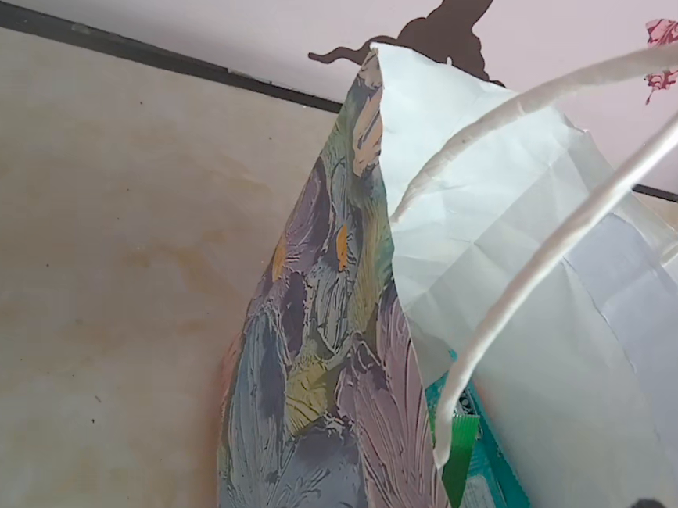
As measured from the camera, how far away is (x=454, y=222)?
11.35 inches

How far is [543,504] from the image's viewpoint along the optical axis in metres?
0.26

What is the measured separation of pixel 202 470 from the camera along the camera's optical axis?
1.193ft

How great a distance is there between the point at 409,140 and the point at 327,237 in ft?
0.17

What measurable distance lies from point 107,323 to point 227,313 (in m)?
0.07

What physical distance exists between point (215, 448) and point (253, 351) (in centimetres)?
11.5

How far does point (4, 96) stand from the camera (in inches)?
17.85

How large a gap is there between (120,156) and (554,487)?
0.39 meters

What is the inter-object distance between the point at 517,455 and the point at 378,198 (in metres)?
0.19

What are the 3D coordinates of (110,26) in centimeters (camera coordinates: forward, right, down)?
(53.6, -19.5, -19.2)

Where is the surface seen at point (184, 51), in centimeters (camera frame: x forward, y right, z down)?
(56.0, -14.1, -18.4)

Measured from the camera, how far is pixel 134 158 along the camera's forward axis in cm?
46.4

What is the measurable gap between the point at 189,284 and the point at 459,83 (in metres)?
0.28

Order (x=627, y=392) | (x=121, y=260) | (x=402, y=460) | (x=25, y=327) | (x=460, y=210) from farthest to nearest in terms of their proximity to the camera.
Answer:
(x=121, y=260), (x=25, y=327), (x=460, y=210), (x=627, y=392), (x=402, y=460)

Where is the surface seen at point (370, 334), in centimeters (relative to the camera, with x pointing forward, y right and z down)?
(16.3, 1.1, 2.3)

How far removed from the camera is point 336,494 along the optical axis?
19.0 centimetres

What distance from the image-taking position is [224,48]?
56.2 cm

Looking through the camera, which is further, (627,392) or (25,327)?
(25,327)

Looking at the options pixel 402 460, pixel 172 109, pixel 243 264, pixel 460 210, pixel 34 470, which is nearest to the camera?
pixel 402 460

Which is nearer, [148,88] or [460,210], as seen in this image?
[460,210]

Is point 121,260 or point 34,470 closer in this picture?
point 34,470

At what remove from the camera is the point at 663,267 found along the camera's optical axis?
8.32 inches

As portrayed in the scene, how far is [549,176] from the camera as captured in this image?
247 mm
